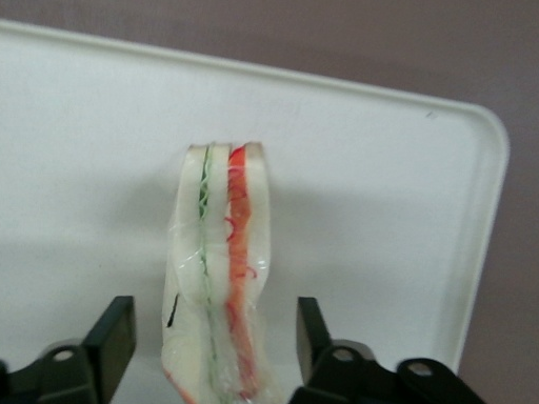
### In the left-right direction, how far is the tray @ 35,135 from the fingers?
11.3 centimeters to the left

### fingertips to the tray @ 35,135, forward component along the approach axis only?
8.9 centimeters

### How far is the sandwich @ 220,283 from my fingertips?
3.8 centimeters

